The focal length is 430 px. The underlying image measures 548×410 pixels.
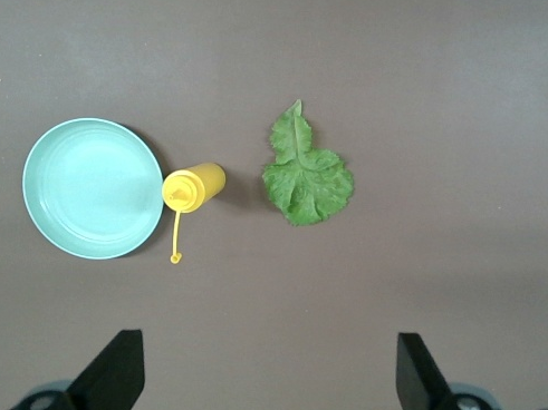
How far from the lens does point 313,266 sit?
63.0 centimetres

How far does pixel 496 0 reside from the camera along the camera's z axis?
0.538m

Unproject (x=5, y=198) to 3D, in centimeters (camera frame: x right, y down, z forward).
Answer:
(-39.2, -1.0, 65.5)

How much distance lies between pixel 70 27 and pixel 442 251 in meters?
0.606

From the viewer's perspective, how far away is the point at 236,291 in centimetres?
64.8

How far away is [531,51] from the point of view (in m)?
0.546

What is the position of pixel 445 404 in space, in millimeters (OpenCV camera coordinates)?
(43, 50, 106)

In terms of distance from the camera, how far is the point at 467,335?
2.062 ft

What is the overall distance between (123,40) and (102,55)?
0.119 ft

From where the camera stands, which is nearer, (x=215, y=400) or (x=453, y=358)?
(x=453, y=358)

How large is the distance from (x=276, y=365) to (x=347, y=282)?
0.171m

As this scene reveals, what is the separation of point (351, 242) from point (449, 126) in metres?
0.212

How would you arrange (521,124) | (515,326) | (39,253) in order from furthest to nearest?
(39,253) > (515,326) > (521,124)

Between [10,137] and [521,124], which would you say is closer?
[521,124]

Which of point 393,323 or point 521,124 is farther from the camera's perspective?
point 393,323

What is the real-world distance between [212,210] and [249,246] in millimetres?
75

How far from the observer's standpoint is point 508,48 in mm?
548

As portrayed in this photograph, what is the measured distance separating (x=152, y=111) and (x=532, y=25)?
0.530m

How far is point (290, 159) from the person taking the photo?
1.944 ft

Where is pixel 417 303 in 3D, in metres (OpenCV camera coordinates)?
(0.212, 0.144, 0.626)

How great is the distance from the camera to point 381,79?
57.1 centimetres

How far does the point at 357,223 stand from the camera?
2.007ft

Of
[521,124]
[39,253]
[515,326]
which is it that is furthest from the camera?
[39,253]
